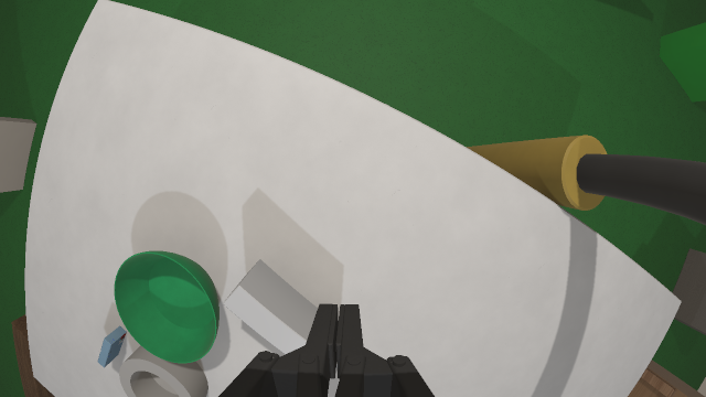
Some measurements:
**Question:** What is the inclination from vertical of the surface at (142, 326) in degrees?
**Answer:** 17°

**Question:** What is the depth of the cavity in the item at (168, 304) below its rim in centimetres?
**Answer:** 4.8 centimetres

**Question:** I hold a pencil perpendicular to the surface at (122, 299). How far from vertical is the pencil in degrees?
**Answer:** 78°

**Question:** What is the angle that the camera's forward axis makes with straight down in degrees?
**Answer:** 7°

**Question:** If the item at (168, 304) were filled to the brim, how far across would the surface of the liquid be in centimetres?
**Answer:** 12.3 centimetres

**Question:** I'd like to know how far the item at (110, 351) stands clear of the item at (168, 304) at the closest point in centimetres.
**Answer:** 6.5 centimetres

